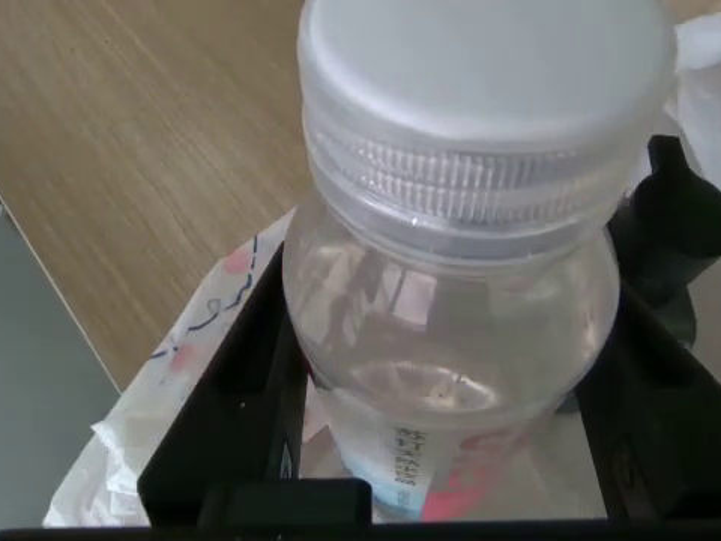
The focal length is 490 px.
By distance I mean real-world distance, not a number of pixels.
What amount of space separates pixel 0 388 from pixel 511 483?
991 millimetres

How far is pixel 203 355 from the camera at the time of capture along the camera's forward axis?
180 mm

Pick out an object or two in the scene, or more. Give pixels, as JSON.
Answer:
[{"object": "clear plastic bottle", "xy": [464, 286]}]

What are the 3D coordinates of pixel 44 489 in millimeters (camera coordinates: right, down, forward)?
(-505, 351, 808)

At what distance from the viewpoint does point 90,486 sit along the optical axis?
196mm

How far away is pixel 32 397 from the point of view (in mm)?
874

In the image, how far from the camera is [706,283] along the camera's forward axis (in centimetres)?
23.9

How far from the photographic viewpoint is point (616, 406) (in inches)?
3.33

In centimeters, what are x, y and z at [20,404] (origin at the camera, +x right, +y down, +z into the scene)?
(-58.4, 23.2, 87.0)

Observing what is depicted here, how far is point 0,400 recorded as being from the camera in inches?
34.49

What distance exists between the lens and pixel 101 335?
0.24 m

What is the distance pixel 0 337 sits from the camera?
3.055 ft
